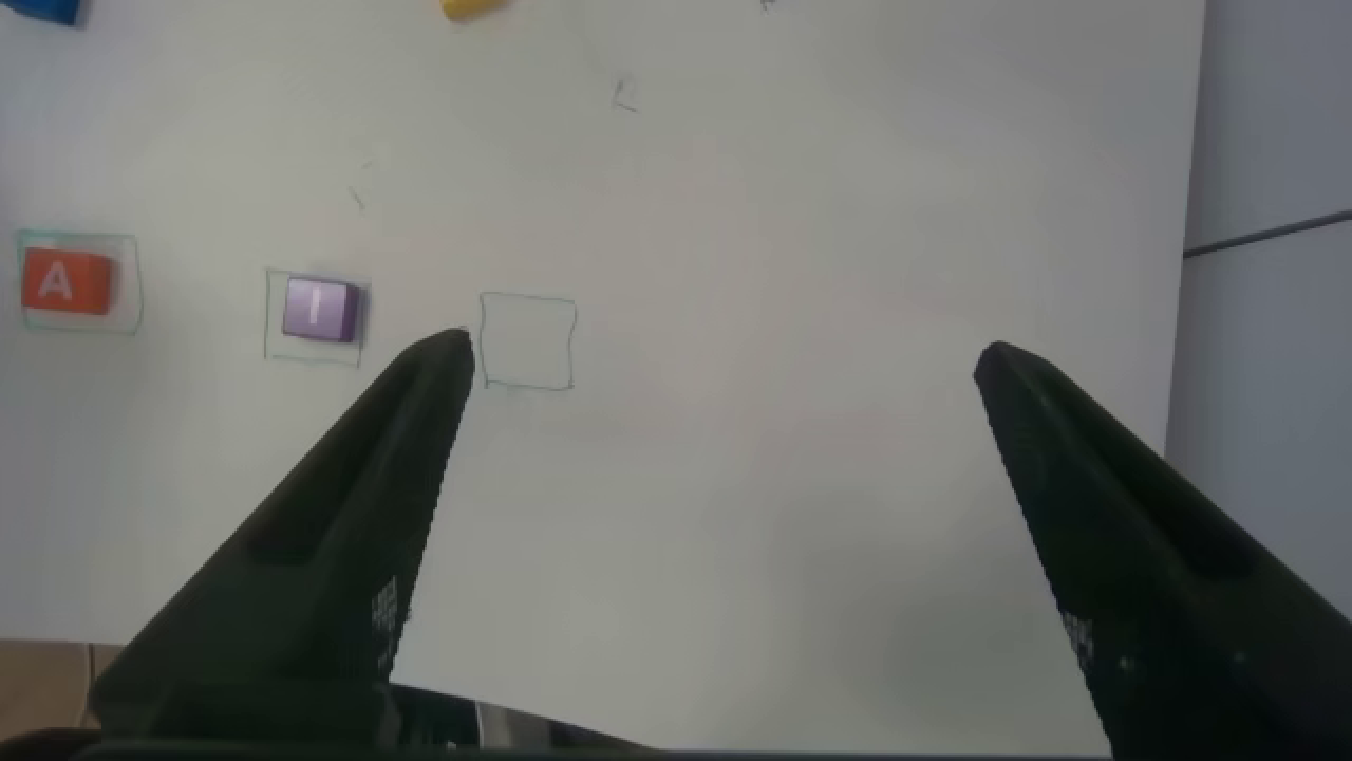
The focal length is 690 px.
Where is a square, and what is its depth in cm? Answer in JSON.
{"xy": [529, 326], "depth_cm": 36.1}
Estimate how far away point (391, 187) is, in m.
0.355
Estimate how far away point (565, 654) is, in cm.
36.5
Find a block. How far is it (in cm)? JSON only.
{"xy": [68, 275], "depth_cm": 33.1}
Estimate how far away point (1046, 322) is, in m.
0.378
